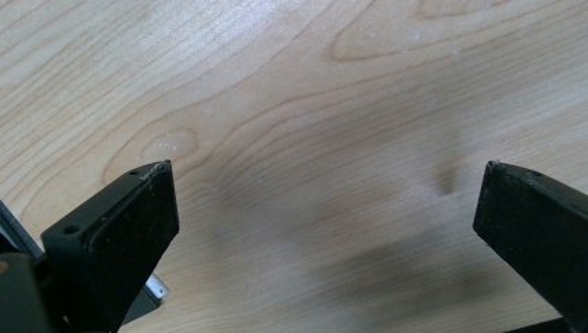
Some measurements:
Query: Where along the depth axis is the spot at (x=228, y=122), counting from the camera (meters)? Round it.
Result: 0.11 m.
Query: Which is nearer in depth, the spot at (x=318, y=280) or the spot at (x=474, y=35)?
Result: The spot at (x=474, y=35).
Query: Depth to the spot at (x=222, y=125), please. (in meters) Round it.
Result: 0.11 m.
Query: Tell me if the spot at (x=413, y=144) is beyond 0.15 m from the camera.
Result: Nope.
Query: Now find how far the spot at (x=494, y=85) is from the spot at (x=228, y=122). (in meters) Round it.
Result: 0.09 m.
